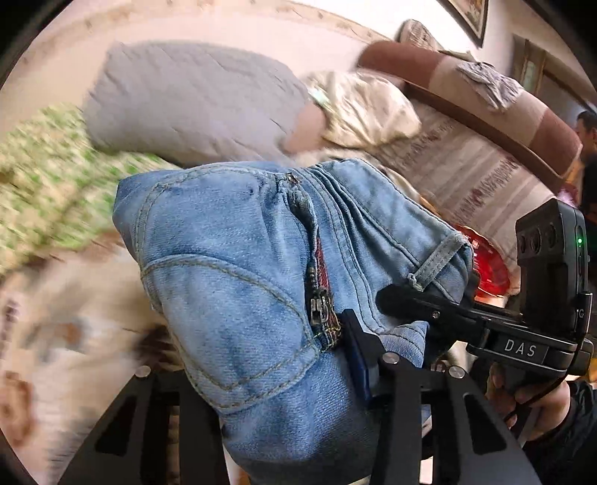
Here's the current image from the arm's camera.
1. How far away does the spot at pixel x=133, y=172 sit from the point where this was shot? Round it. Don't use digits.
thirty-six centimetres
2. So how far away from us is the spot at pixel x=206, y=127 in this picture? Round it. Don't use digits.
thirty-nine centimetres
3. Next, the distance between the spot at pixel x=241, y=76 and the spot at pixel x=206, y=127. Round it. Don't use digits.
eighteen centimetres
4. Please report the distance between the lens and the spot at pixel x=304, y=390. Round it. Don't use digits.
seven centimetres
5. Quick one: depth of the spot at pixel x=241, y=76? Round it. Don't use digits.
forty-one centimetres
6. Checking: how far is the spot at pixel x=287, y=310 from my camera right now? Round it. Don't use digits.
nine centimetres
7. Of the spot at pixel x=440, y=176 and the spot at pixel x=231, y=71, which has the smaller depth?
the spot at pixel x=231, y=71
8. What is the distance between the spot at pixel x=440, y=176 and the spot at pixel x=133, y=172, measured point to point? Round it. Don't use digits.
seventy-nine centimetres
